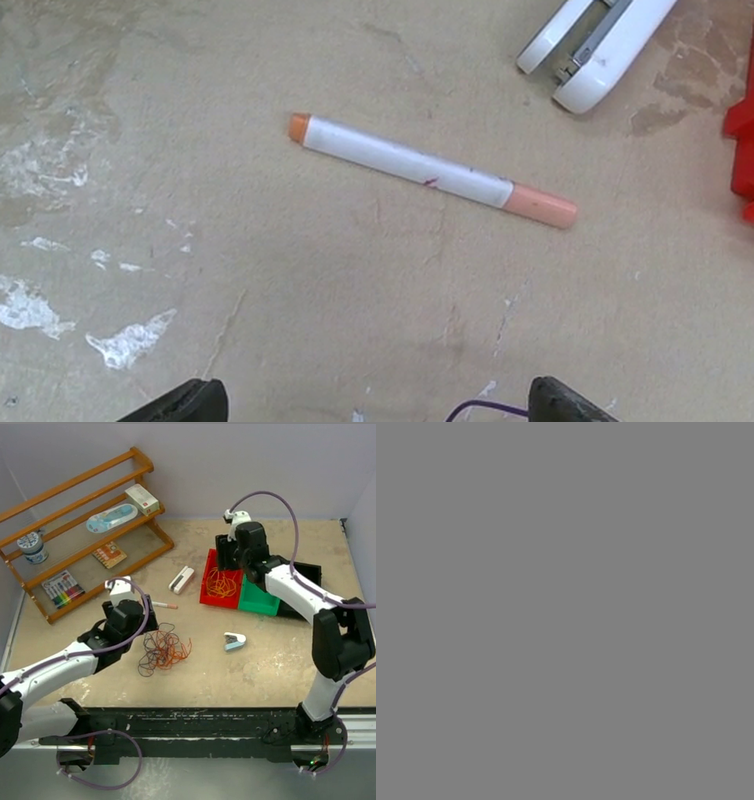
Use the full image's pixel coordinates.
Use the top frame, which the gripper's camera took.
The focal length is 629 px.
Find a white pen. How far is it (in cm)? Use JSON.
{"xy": [431, 171], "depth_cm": 25.2}
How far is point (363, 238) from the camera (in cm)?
25.0
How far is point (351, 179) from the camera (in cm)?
25.3
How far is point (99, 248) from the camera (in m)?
0.226
